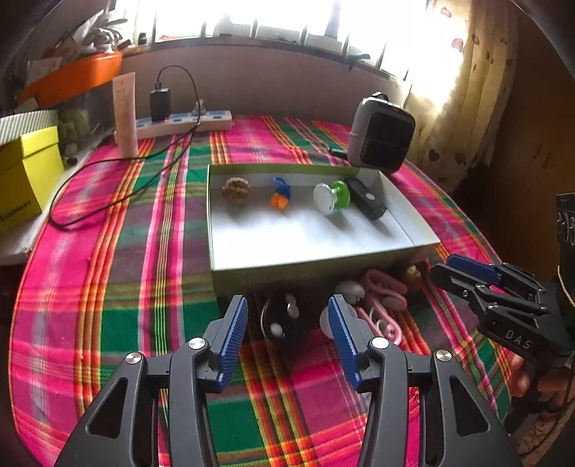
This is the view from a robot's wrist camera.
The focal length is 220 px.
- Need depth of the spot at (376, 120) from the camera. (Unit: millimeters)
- 297 millimeters, roughly.
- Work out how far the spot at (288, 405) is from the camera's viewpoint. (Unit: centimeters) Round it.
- About 12 centimeters.
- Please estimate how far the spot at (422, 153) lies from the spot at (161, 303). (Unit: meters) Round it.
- Best guess: 0.92 meters.
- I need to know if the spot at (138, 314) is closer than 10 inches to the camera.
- Yes.
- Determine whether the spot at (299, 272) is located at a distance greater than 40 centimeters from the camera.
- No.
